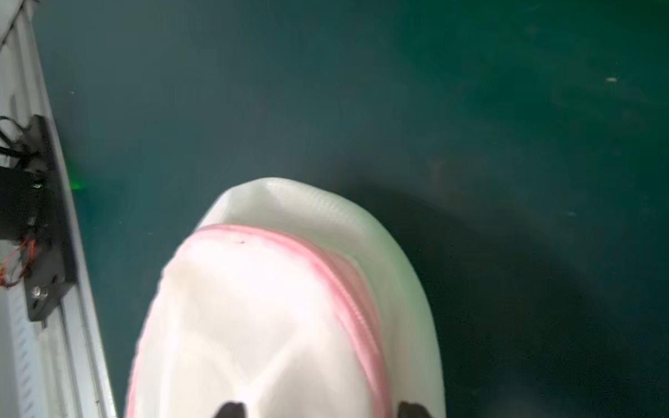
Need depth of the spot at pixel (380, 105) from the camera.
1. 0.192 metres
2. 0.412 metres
1

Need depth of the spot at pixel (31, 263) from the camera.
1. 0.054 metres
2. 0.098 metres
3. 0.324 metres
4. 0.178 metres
3

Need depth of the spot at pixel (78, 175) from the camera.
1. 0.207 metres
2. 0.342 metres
2

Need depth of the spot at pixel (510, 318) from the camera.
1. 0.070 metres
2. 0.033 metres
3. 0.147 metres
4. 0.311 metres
3

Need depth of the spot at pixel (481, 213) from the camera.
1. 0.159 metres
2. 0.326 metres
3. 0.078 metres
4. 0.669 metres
1

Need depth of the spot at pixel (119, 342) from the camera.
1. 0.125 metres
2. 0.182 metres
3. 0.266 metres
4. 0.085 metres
3

